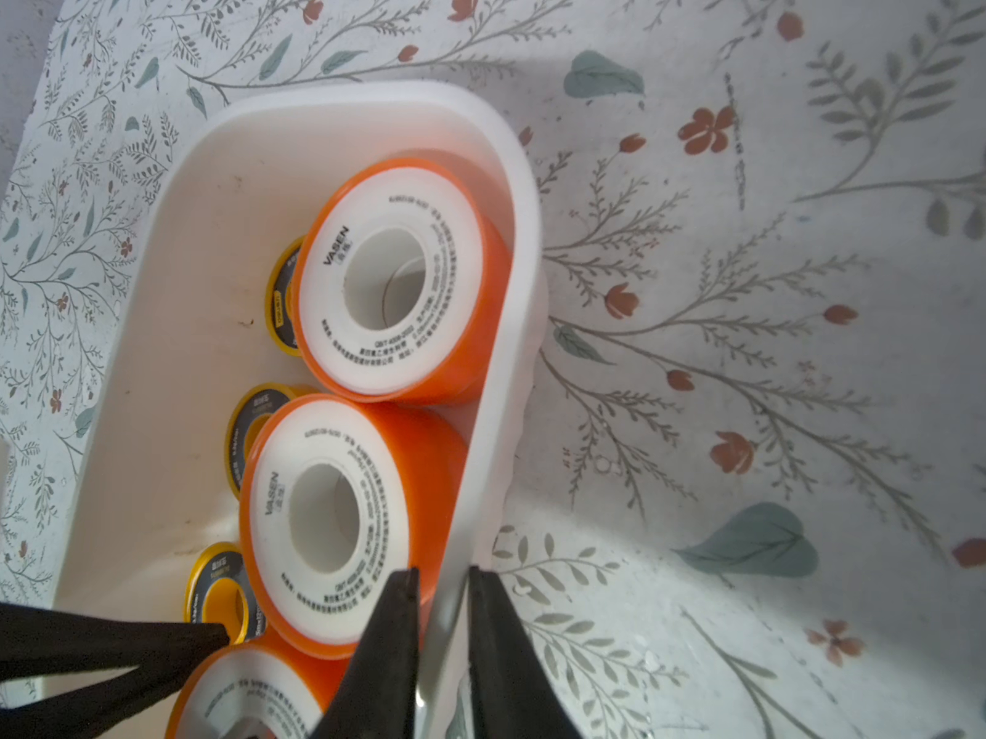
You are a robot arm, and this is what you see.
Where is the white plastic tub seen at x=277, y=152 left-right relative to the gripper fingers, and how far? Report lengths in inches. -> Should be 2.6 in to the left.
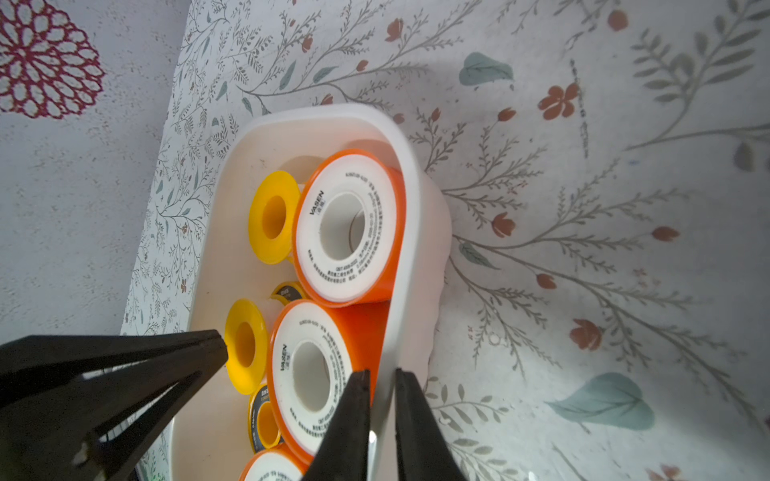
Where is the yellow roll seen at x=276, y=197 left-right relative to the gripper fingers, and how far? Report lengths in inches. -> Should be 2.8 in to the left.
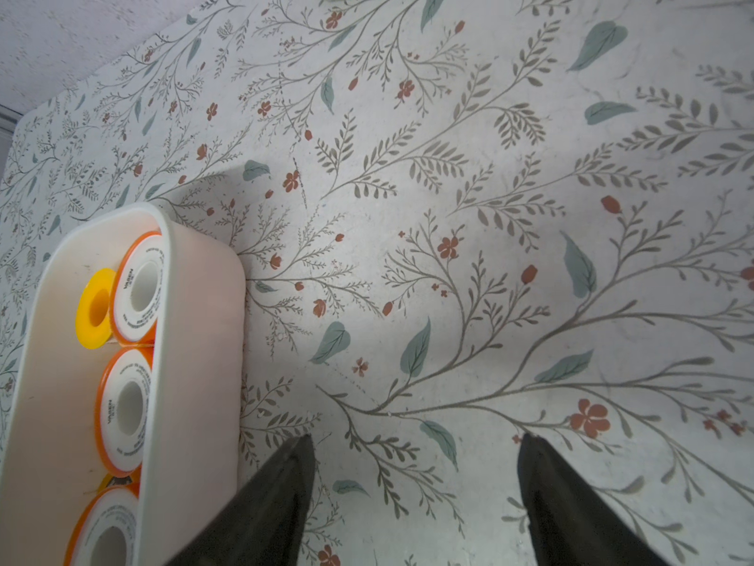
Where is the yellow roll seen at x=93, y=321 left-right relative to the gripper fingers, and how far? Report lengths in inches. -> Should be 9.9 in to the left.
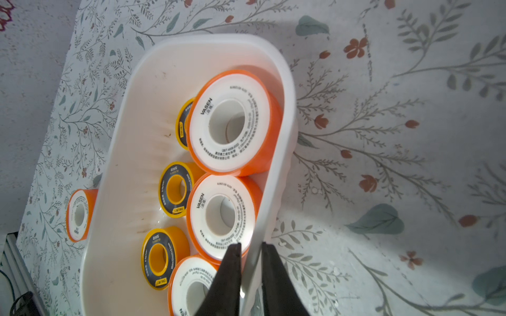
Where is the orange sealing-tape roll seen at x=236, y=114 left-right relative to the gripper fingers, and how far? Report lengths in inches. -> Should be 0.5 in to the left.
